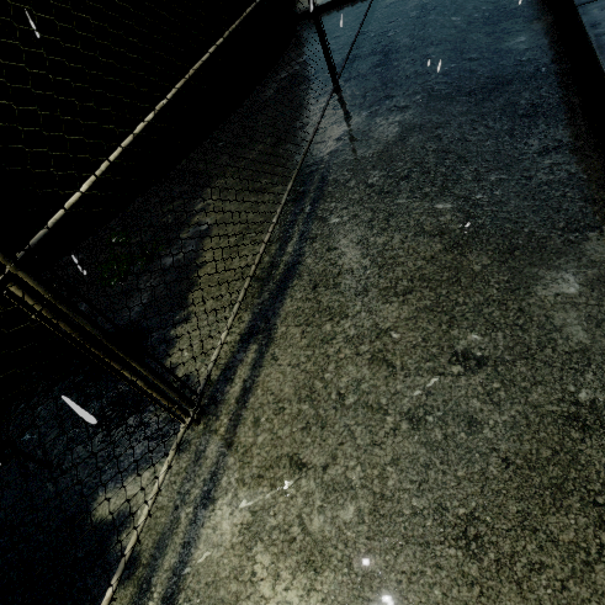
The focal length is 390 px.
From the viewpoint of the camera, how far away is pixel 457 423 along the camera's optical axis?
7.17 feet

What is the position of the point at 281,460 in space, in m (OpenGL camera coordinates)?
(-0.13, -0.97, -2.35)

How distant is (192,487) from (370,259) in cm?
213

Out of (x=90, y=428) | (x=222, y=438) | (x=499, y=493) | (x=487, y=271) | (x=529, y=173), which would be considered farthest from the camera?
(x=529, y=173)

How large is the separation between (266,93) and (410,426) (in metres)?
6.56

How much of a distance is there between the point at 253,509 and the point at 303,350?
1.11 meters

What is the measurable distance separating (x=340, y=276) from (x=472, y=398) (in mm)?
1446

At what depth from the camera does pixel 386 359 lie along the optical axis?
2.55 m

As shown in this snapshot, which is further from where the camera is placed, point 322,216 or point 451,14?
point 451,14

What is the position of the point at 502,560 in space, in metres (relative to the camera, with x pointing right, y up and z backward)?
(0.94, -1.21, -1.71)

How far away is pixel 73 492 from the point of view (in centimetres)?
281

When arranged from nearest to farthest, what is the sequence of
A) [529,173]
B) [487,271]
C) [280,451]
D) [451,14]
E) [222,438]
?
1. [280,451]
2. [222,438]
3. [487,271]
4. [529,173]
5. [451,14]

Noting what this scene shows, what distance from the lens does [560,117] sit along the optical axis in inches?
159

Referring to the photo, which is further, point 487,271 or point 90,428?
point 90,428

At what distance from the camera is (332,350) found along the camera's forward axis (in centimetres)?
277

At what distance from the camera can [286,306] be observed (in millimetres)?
3267

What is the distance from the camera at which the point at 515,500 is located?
6.14 feet

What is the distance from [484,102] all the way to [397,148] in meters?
1.22

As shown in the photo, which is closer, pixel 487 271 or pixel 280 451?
pixel 280 451

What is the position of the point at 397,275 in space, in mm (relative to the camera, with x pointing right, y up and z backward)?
(734, 201, -3022)

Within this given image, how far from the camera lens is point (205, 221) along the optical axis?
4.80 metres

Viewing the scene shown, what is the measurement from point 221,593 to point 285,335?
1.68m

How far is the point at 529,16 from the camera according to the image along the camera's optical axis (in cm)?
595
